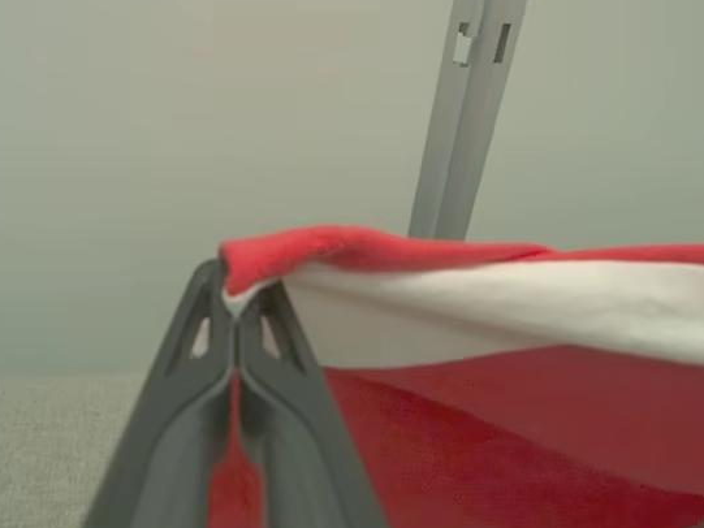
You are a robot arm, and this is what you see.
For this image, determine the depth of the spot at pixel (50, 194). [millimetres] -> 480 millimetres.
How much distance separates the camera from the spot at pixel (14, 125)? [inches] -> 17.5 inches.
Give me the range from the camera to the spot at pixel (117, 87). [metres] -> 0.461 metres.
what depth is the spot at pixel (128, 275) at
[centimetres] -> 54.6 centimetres.
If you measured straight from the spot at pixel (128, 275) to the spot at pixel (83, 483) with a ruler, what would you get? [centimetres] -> 35.5 centimetres.
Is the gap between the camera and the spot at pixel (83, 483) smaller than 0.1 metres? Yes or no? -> No.
